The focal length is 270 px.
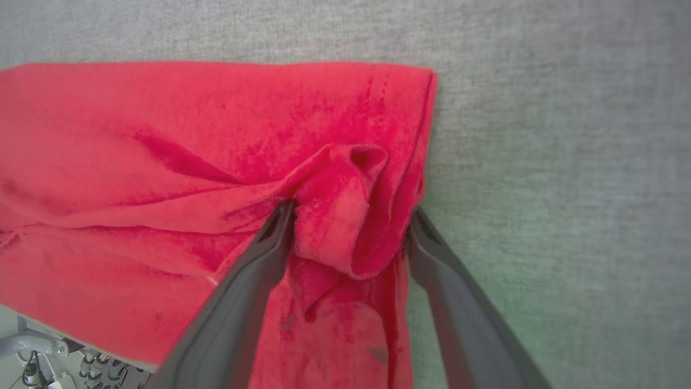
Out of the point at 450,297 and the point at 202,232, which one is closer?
the point at 450,297

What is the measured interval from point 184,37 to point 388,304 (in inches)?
5.35

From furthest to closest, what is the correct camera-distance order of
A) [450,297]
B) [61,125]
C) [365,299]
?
[61,125], [365,299], [450,297]

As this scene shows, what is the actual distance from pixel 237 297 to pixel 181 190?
0.071m

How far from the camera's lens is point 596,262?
8.1cm

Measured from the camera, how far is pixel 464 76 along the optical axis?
0.084m

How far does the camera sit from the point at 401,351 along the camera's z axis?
99 mm

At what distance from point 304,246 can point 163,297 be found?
87 mm

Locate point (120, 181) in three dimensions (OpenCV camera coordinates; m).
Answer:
(-0.107, -0.004, 0.123)

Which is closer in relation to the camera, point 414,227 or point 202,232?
point 414,227

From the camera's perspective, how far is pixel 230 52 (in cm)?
10.3

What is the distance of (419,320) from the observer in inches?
3.97

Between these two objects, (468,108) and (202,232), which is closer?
(468,108)

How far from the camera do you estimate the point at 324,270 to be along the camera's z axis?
0.334 ft

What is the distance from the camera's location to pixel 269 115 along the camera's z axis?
10.0 centimetres

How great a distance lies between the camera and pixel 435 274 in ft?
0.244

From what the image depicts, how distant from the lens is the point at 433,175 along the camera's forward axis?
91mm

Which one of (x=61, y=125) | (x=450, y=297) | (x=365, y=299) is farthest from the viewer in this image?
(x=61, y=125)

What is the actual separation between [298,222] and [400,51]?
0.226 feet

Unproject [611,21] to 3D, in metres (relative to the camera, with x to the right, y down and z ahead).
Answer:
(0.078, -0.050, 0.072)

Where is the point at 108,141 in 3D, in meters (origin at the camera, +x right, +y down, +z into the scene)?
(-0.112, -0.023, 0.122)

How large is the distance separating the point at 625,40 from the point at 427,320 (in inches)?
4.32

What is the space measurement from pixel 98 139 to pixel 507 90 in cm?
17.5
